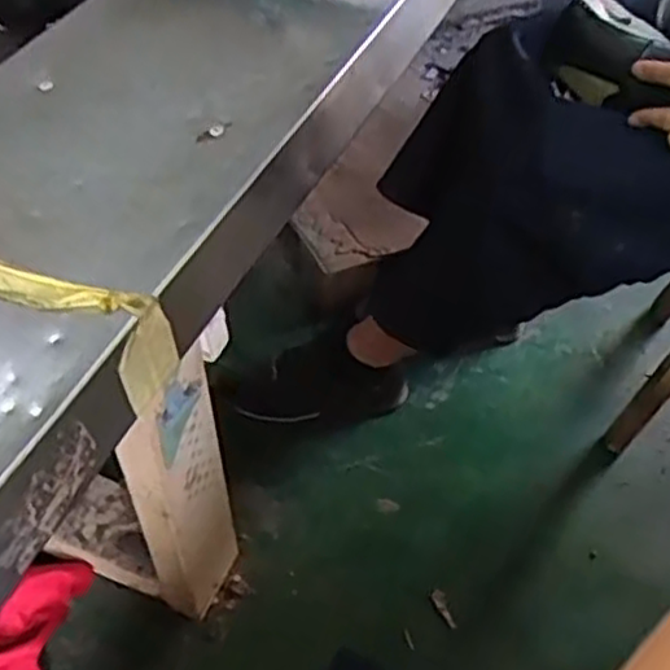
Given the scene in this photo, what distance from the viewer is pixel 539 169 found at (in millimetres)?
895

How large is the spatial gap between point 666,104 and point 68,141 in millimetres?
524

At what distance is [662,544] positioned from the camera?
1122mm

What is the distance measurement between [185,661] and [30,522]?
0.694m

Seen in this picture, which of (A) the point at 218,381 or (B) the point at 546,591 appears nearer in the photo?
(B) the point at 546,591

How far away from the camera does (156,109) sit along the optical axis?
22.53 inches

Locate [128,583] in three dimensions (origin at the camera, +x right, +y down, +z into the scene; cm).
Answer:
(-24.2, 29.3, 102.0)

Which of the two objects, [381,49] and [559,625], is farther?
[559,625]

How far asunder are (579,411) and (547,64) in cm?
58.9

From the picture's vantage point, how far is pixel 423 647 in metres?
1.014

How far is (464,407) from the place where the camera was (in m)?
1.269

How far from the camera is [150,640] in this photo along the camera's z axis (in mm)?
1028

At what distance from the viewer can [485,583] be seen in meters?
1.058

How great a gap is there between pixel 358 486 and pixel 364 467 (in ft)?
0.116

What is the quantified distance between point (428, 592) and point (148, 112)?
0.711m

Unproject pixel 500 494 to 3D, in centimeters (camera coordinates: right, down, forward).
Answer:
(22.3, 21.5, 116.5)

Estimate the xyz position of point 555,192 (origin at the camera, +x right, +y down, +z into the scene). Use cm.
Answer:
(22.3, -14.4, 87.6)

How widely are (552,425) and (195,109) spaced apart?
34.51 inches

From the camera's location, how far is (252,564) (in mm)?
1095

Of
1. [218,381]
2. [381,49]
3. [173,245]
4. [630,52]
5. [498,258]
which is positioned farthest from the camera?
[218,381]

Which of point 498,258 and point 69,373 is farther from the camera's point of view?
point 498,258

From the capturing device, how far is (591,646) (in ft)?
3.277

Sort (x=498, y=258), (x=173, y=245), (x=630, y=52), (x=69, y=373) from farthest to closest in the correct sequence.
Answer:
1. (x=498, y=258)
2. (x=630, y=52)
3. (x=173, y=245)
4. (x=69, y=373)
